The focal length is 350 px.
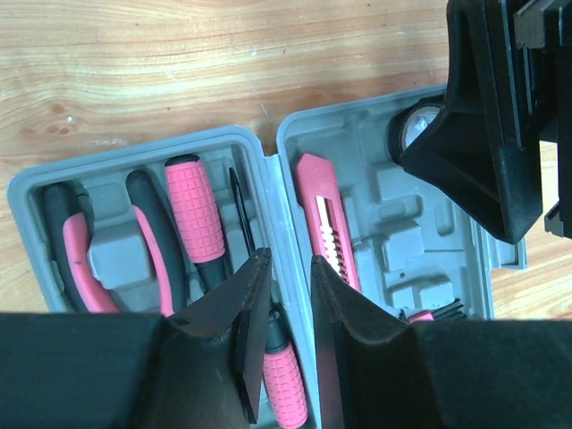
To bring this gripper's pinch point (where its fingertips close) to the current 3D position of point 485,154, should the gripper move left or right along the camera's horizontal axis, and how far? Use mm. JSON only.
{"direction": "right", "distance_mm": 81}

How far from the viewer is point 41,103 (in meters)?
0.177

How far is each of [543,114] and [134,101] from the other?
0.185 m

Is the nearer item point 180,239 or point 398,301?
point 180,239

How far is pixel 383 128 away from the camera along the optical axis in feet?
0.702

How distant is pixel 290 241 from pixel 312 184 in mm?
35

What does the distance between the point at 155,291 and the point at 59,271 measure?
0.048 meters

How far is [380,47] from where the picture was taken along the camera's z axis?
0.702ft

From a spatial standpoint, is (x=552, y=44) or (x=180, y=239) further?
(x=180, y=239)

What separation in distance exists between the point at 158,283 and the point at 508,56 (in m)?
0.179

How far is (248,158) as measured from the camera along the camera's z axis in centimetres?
18.3

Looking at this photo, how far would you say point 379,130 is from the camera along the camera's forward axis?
21.4 cm

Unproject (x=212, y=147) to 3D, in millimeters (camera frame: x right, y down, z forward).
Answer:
(-41, -36, 182)

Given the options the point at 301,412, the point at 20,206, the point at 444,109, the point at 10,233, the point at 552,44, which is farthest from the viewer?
the point at 301,412

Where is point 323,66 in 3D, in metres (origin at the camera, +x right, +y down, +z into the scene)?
(0.019, -0.090, 0.208)

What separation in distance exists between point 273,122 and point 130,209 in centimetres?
9.3

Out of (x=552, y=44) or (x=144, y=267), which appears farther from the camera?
(x=144, y=267)

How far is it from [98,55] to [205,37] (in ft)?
0.184

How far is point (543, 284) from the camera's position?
10.68 inches

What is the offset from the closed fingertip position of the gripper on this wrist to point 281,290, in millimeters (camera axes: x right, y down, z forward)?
(-5, 23, 49)

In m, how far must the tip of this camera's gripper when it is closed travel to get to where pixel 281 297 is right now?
0.058

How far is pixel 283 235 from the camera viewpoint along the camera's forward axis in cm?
19.4

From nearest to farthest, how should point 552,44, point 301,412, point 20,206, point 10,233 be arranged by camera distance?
point 552,44 < point 20,206 < point 10,233 < point 301,412

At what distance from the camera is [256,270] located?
0.389 ft

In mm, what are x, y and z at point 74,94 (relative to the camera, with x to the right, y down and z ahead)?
(-113, -64, 180)

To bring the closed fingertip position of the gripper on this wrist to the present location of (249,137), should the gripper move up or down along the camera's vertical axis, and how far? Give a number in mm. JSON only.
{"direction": "up", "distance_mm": 60}

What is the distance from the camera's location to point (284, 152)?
0.188 m
